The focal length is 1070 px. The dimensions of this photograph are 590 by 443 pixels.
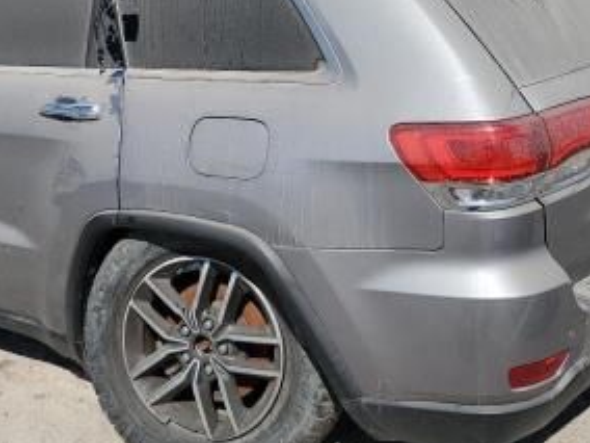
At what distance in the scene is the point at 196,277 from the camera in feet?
10.5

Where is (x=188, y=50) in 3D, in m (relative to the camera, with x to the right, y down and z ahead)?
(-0.31, -0.49, 3.08)

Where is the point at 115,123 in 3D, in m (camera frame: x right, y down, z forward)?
(-0.53, -0.29, 3.12)

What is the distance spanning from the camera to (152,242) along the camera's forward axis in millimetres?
3152

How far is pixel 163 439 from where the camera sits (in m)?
3.35

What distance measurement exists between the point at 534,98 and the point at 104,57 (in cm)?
130

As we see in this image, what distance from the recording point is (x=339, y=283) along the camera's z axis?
9.23 ft

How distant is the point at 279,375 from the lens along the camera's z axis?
10.2ft

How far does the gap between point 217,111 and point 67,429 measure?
1385mm

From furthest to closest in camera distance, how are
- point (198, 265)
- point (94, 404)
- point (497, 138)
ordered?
1. point (94, 404)
2. point (198, 265)
3. point (497, 138)

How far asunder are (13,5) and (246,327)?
4.40ft

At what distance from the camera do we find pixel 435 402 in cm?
286

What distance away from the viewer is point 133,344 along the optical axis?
3.32m

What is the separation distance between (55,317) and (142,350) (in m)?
0.34

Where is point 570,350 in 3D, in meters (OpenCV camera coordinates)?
(0.70, 0.33, 2.86)

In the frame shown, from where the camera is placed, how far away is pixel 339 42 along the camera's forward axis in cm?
279

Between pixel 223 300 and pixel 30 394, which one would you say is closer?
pixel 223 300

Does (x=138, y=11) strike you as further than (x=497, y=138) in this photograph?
Yes

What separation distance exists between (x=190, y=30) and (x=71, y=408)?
59.9 inches

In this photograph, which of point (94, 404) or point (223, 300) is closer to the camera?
point (223, 300)

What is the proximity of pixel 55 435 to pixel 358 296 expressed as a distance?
140cm

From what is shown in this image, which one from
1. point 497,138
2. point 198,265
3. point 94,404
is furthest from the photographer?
point 94,404

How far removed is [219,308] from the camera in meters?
3.12
